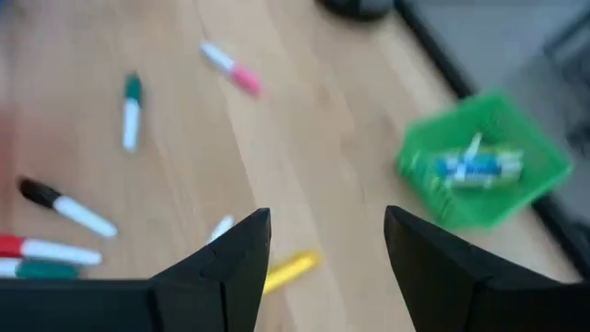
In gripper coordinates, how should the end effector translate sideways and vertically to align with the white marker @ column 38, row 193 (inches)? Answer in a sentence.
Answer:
Aligning the claw with the white marker @ column 38, row 193 in gripper coordinates takes 8.5 in left and 1.8 in down.
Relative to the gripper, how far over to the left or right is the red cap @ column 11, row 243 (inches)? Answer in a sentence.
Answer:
The lateral offset of the red cap @ column 11, row 243 from the gripper fingertips is 8.6 in left.
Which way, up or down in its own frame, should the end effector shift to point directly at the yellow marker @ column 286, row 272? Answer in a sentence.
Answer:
For pointing at the yellow marker @ column 286, row 272, the required vertical shift in the gripper's frame is down.
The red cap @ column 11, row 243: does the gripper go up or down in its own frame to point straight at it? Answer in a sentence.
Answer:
For pointing at the red cap @ column 11, row 243, the required vertical shift in the gripper frame is down.
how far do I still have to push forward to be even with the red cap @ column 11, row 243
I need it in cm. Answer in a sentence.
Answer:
The axial distance from the jaws to the red cap @ column 11, row 243 is 8.5 cm.
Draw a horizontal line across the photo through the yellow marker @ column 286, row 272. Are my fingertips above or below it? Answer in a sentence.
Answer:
The fingertips appear above the yellow marker @ column 286, row 272 in the photo.
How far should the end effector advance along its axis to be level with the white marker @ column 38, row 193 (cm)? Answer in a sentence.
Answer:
The axial distance from the jaws to the white marker @ column 38, row 193 is 11.5 cm.
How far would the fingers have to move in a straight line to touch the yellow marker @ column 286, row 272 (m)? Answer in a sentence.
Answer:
Right now, the yellow marker @ column 286, row 272 is 0.152 m from the gripper tips.
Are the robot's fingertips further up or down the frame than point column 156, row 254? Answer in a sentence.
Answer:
In the frame, the robot's fingertips appear further up.
